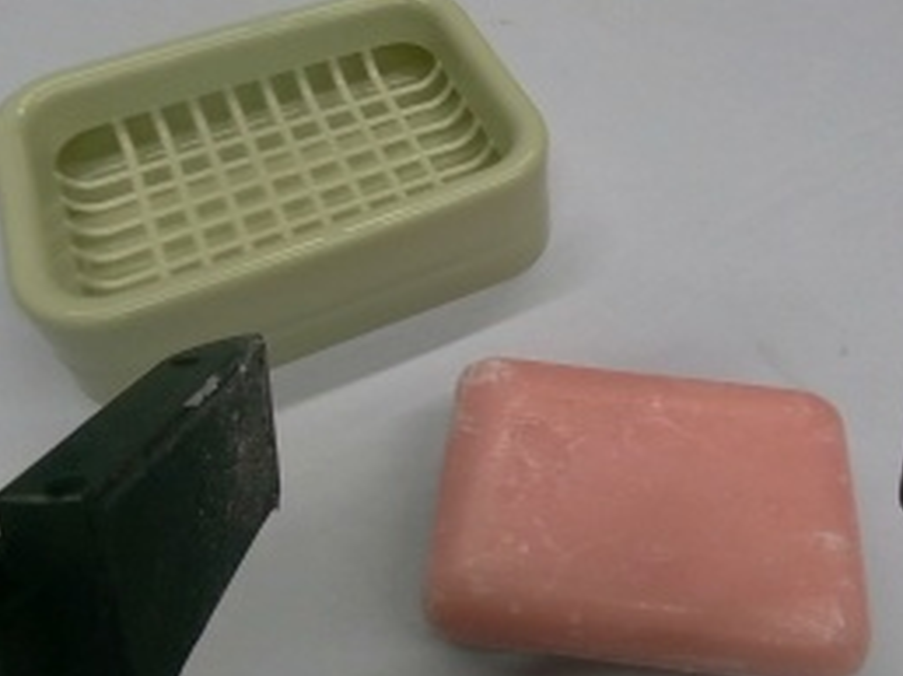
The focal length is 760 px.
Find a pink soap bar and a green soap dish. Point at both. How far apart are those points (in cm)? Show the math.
Pink soap bar: at (645, 537), depth ~ 12.9 cm
Green soap dish: at (271, 180), depth ~ 19.1 cm
Difference across the image ~ 11.1 cm
Depth difference = 19.1 - 12.9 = 6.2 cm
Straight-line distance = sqrt(difference across the image**2 + depth difference**2) = sqrt(11.1**2 + 6.2**2) = 12.7 cm
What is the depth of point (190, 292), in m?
0.153
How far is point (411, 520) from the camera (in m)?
0.161
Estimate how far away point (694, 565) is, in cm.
12.7
